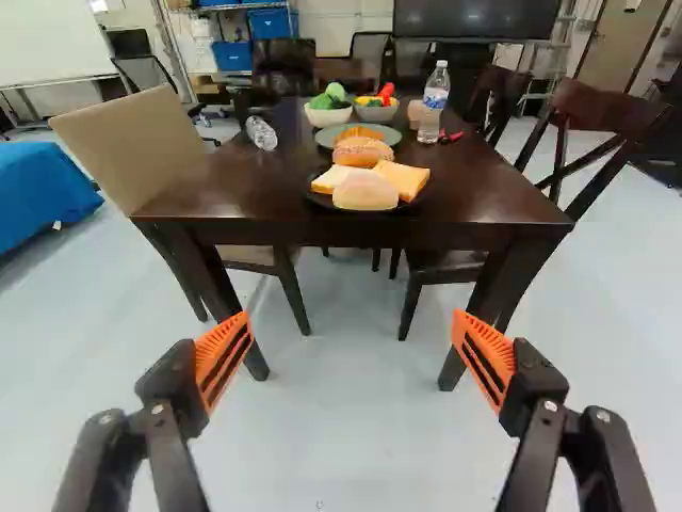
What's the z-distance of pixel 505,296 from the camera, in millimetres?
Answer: 607 mm
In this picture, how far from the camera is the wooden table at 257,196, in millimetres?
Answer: 512 mm
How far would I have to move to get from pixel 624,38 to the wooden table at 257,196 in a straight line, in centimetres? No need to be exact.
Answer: 572 cm
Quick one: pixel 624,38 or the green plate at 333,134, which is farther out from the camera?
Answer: pixel 624,38
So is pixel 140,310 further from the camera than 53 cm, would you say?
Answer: yes
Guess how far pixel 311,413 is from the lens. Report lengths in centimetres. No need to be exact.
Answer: 89 cm
